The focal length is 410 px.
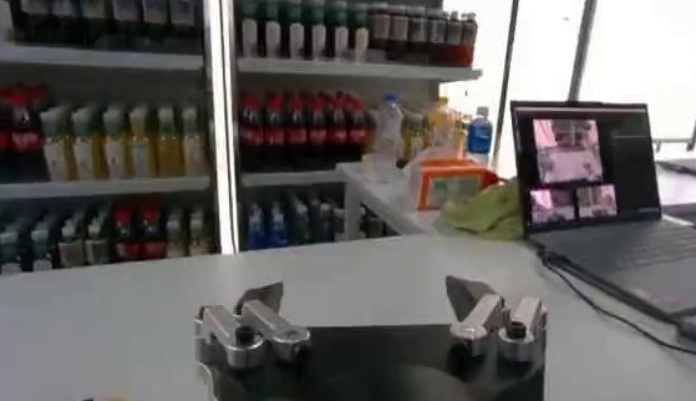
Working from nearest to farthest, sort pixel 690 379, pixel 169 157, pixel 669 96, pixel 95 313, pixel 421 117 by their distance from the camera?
pixel 690 379, pixel 95 313, pixel 169 157, pixel 421 117, pixel 669 96

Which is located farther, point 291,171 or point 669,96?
point 669,96

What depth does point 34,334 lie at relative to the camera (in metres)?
0.42

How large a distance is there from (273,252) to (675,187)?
3.858 feet

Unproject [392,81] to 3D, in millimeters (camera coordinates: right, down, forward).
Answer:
(194, -510, 1771)

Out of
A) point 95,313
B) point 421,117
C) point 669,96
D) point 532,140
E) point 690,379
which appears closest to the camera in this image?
point 690,379

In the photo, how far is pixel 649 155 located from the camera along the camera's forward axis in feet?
2.65

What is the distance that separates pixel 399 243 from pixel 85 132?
100.3cm

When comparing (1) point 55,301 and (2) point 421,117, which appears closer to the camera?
(1) point 55,301

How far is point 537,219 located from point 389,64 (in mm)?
880

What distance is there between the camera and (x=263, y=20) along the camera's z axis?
1.28 meters

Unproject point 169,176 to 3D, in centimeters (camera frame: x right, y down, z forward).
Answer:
(-54.8, -7.5, 127.9)

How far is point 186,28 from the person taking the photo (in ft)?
3.99

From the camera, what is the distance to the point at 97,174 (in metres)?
1.21

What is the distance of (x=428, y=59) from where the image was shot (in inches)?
58.59

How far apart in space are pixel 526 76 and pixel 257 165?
1678mm

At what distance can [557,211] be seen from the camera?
728 mm

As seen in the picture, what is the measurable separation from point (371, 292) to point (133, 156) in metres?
0.99

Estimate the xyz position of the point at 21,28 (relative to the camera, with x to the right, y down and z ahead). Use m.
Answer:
(-0.873, -0.461, 1.116)

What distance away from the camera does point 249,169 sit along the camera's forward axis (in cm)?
133.9

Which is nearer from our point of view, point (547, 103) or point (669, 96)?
point (547, 103)

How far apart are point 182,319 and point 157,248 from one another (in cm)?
94.0

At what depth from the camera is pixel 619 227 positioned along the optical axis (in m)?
0.75
